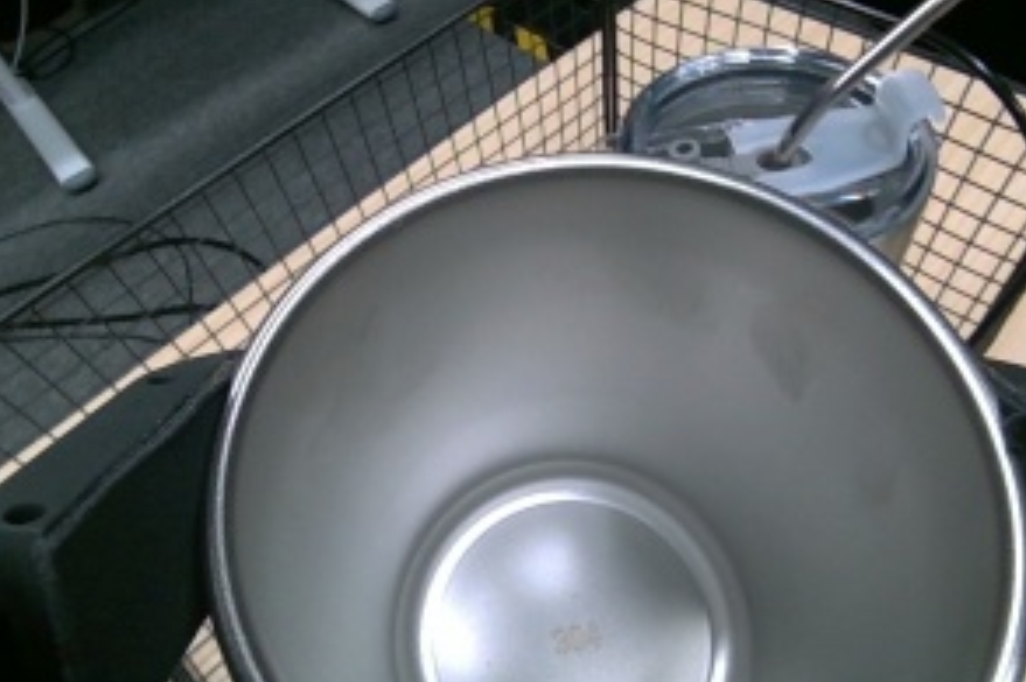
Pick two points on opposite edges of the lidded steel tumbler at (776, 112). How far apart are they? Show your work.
Real size ≈ 8.0 cm
Edges: (668, 73), (932, 169)
Size in the image = sqrt((932 - 668)^2 + (169 - 73)^2) = 281 px
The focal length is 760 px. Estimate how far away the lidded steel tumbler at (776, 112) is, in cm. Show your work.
Depth = focal length * real size / size in the image = 760 * 8.0 / 281 = 21.6 cm
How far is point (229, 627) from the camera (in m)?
0.08
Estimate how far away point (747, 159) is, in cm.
21.8
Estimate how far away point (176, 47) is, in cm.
176.4
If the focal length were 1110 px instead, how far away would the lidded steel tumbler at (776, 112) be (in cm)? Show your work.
Depth = focal length * real size / size in the image = 1110 * 8.0 / 281 = 31.6 cm
